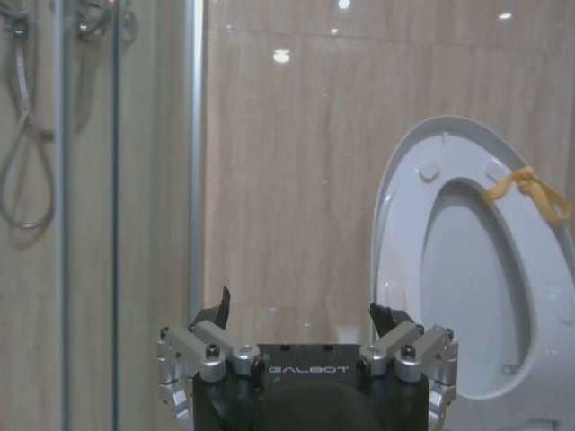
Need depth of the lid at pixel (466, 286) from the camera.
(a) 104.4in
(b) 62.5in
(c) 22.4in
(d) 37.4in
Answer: c
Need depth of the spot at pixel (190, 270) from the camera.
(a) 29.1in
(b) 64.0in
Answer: a
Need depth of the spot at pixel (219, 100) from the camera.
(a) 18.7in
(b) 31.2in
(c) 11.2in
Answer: b
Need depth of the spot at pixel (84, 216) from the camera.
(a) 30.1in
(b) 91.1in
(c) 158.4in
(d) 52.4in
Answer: a
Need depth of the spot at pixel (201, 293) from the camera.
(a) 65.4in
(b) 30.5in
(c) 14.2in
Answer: b
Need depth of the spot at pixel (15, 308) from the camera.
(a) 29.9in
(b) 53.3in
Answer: a
